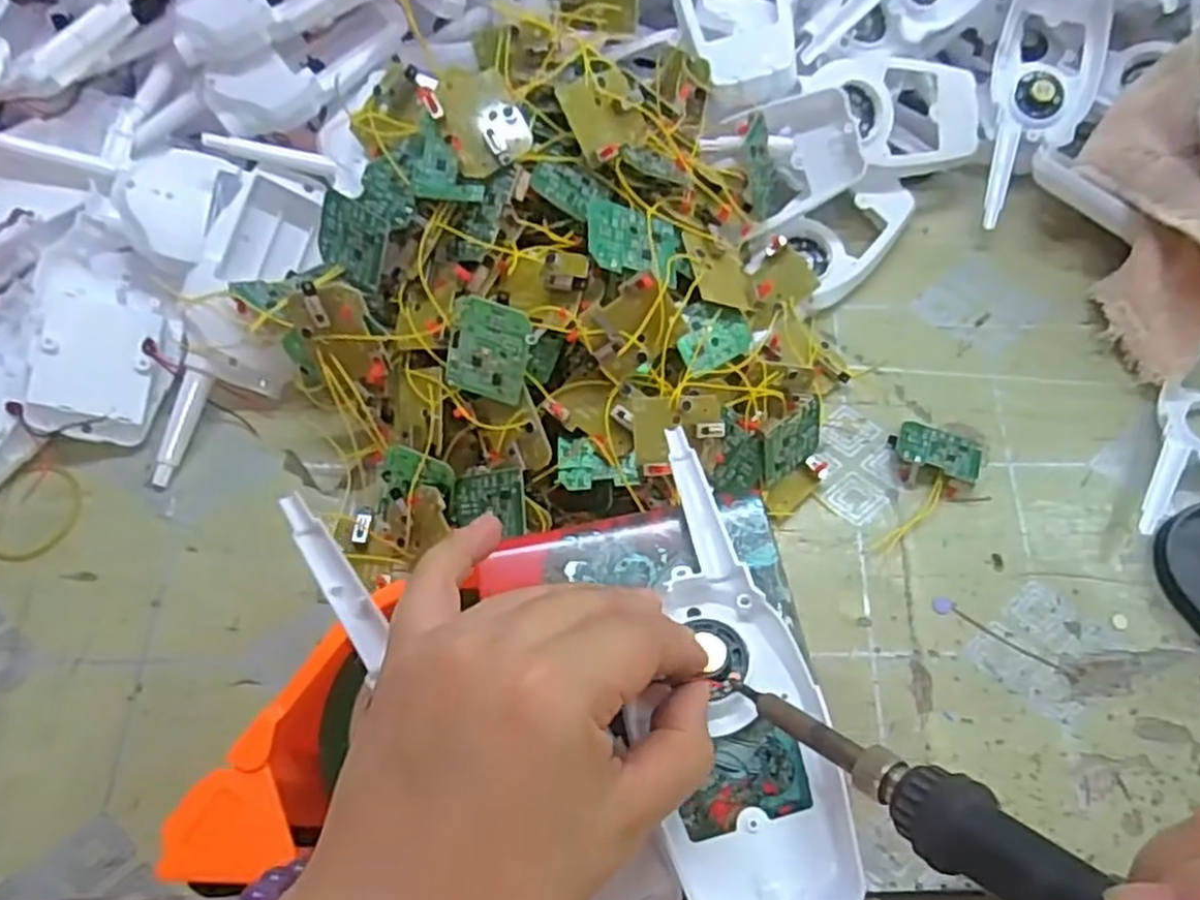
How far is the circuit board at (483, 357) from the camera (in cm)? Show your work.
Opposite edges: (497, 302), (481, 397)
Actual size ≈ 4.2 cm
Size in pixels = √((497 - 481)² + (397 - 302)²) = 96 px
Focal length ≈ 790 px
Depth = focal length × actual size / size in pixels = 790 × 4.2 / 96 = 34.6 cm
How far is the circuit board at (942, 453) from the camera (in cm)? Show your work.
Opposite edges: (891, 437), (981, 467)
Actual size ≈ 4.9 cm
Size in pixels = √((981 - 891)² + (467 - 437)²) = 95 px
Depth = focal length × actual size / size in pixels = 790 × 4.9 / 95 = 40.7 cm
